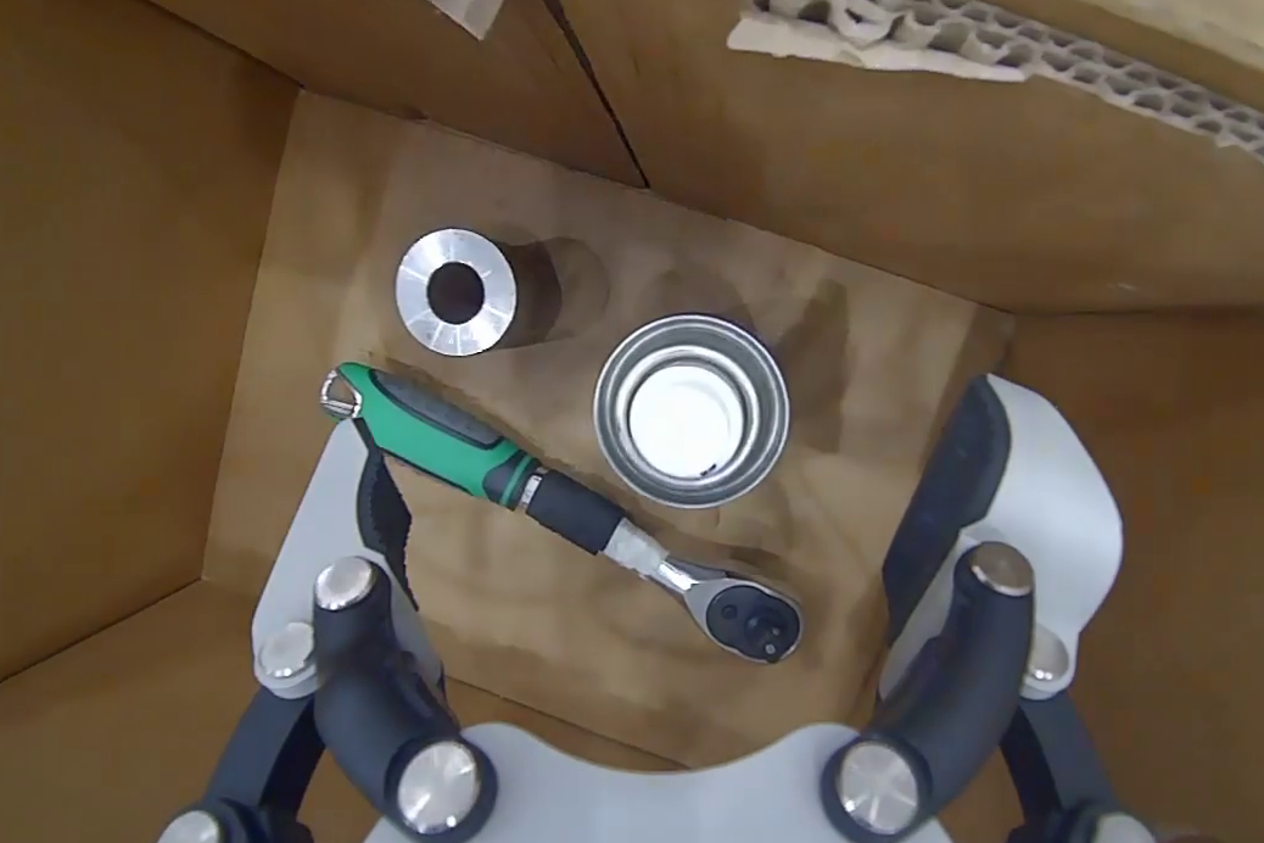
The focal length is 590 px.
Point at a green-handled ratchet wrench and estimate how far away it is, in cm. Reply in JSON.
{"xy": [409, 419], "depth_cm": 21.8}
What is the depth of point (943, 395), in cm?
22.3
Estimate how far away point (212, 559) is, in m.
0.259
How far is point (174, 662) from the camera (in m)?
0.217
